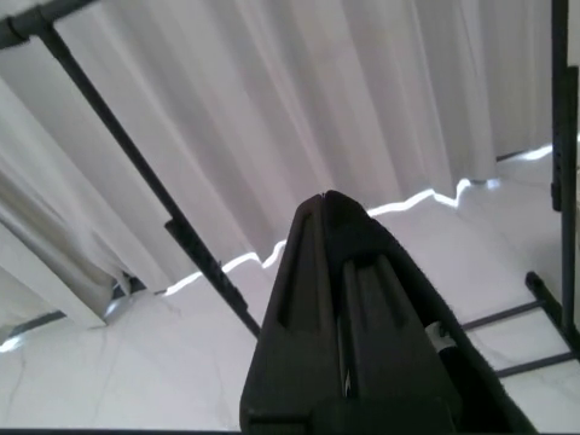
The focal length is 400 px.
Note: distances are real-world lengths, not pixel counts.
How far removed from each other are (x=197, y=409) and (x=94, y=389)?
53.0 centimetres

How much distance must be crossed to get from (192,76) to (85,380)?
128.8 cm

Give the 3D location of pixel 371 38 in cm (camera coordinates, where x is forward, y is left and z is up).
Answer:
(126.6, -26.7, 58.2)

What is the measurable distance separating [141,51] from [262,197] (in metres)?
0.691

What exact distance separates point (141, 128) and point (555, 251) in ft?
4.758

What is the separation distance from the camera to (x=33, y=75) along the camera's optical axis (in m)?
1.274

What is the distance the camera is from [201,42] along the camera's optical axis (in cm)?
125.1

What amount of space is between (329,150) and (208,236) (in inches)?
25.29

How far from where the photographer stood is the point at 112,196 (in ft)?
5.085

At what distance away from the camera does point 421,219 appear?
1.558 metres

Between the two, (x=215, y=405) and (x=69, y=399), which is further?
(x=69, y=399)

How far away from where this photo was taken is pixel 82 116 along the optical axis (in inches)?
53.71

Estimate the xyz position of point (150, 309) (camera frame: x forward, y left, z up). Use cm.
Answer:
(176.9, 62.8, -42.0)

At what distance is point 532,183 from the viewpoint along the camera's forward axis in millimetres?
1479

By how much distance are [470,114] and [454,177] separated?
256 mm

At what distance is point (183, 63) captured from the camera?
50.63 inches

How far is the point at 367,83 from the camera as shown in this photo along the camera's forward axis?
135.2cm

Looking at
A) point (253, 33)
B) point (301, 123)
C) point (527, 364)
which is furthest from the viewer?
point (301, 123)

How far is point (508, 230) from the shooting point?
53.47 inches

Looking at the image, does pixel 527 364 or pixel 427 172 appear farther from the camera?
pixel 427 172

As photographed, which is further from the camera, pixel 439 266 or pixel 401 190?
pixel 401 190

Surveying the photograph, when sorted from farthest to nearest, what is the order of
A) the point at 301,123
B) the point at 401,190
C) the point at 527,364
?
the point at 401,190
the point at 301,123
the point at 527,364

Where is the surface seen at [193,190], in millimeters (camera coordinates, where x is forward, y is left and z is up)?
(1576, 381, 108)
